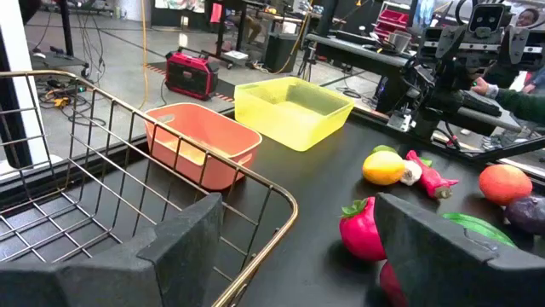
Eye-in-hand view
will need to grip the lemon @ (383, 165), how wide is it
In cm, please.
roughly 7 centimeters
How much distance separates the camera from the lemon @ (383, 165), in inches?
roughly 17 inches
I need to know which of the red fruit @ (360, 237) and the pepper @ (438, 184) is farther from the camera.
the pepper
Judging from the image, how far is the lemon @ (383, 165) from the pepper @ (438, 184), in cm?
roughly 10 centimeters
